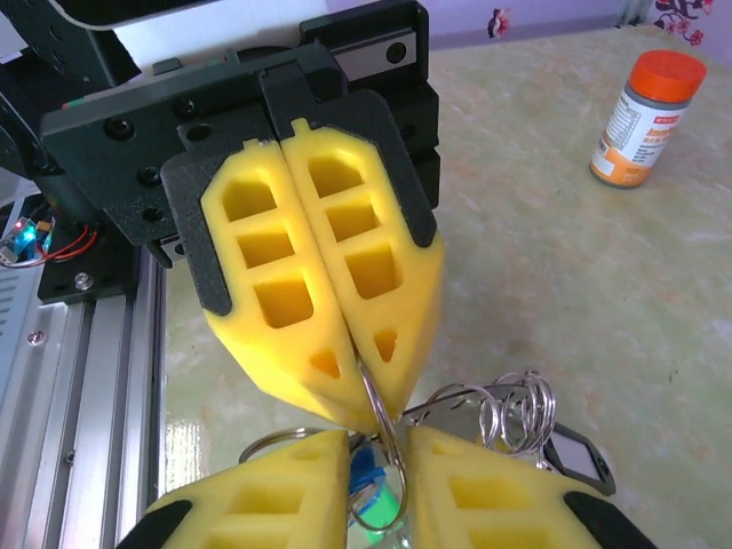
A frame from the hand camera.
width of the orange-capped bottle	5 centimeters
